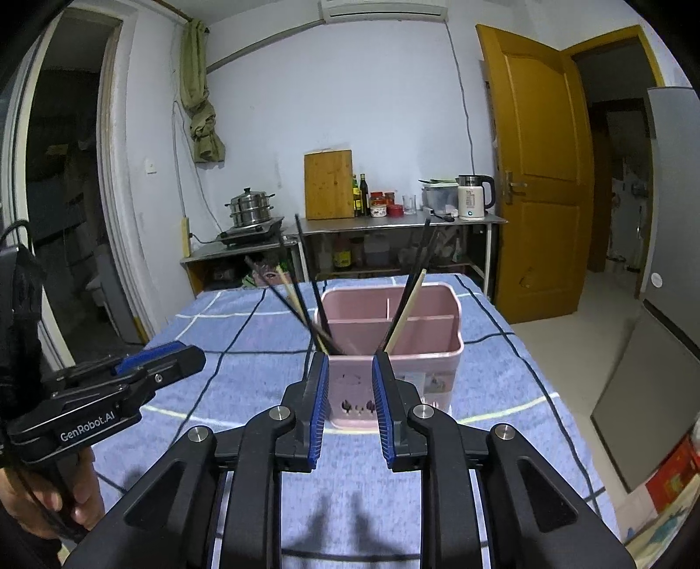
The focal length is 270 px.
**Estimate the camera's range to point x=240, y=143. Round it. Reply in plain English.**
I'd say 1.5 m.

**In terms of depth, which comes first from the camera: point x=529, y=122 or point x=456, y=399? Reply in plain English.**
Point x=456, y=399, by the look of it.

**Let me check the distance from point x=396, y=149 to point x=529, y=122. Round it. Reply in plain English.**
0.9 m

**Estimate how far point x=456, y=399 lies from point x=191, y=272 in the physical scene. Round it. Reply in plain English.**
Looks like 1.6 m.

**Which of point x=322, y=178 and point x=536, y=438 is at the greater distance from the camera? Reply in plain English.**
Point x=322, y=178 is more distant.

**Give me the depth of point x=191, y=272. Round it. Reply in plain English.**
I'd say 1.4 m.

**distance from camera to point x=396, y=149? Round it. Reply in plain English.**
I'd say 1.5 m.

**Point x=240, y=143 from point x=322, y=178, distance? Round it. Reply in plain English.**
Around 0.6 m, point to point.

